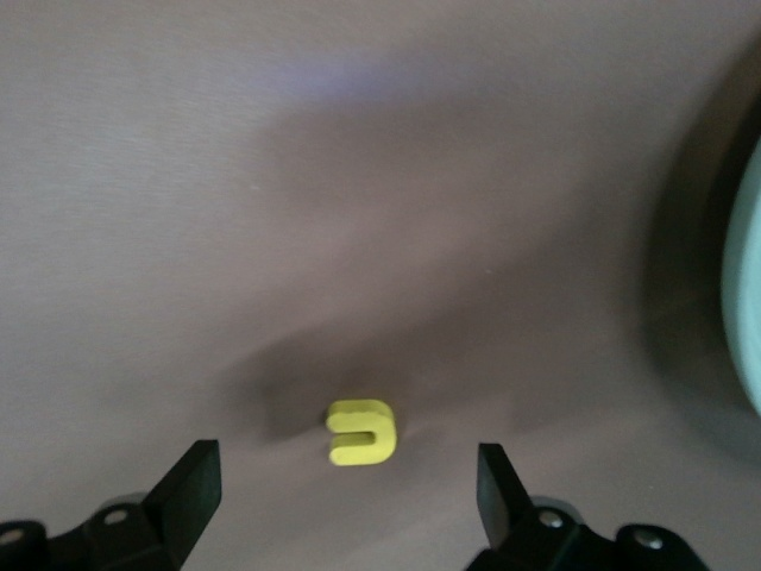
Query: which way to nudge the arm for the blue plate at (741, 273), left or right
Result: right
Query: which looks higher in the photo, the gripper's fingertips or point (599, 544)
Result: the gripper's fingertips
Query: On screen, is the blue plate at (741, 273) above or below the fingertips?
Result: above
